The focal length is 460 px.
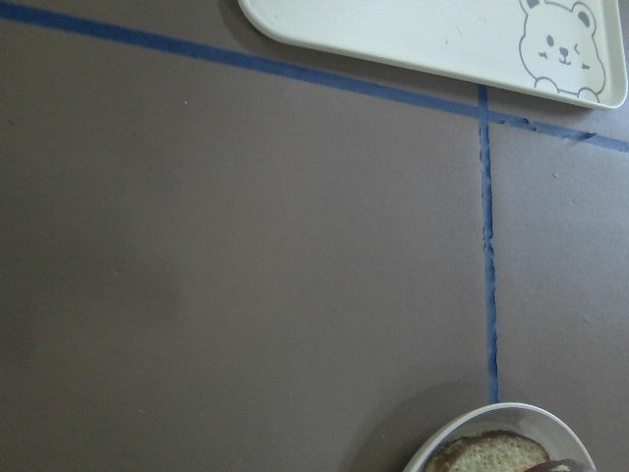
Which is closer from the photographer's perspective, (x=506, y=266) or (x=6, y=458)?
(x=6, y=458)

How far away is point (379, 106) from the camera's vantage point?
32.7cm

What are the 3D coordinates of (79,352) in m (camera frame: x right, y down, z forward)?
(-0.120, 0.058, 0.233)

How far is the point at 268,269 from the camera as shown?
0.280 meters

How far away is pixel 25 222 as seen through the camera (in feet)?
0.752

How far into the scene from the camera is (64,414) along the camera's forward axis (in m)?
0.227

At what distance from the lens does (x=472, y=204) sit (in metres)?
0.353

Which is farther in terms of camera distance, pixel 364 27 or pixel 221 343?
pixel 364 27

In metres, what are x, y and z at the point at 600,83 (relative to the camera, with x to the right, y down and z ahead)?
(0.271, -0.148, 0.433)

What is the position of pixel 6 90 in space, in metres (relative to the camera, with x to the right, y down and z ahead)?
(-0.158, -0.076, 0.232)

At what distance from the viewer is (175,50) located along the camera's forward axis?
27.1 centimetres

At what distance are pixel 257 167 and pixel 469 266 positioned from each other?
0.177 meters

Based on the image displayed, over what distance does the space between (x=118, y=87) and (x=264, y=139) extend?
0.088 metres

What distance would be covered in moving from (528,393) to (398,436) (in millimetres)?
123

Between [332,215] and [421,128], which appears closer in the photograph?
[332,215]

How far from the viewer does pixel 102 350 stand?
0.778 feet

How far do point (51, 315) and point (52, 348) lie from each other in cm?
1.7

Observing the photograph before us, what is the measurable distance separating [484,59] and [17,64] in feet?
1.071

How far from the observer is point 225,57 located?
0.930ft

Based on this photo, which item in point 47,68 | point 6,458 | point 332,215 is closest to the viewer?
point 6,458

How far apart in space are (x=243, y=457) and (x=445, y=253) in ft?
0.637

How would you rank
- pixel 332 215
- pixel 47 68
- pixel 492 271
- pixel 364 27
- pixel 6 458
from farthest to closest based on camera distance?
pixel 492 271, pixel 364 27, pixel 332 215, pixel 47 68, pixel 6 458

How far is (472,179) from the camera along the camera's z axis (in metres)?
0.356
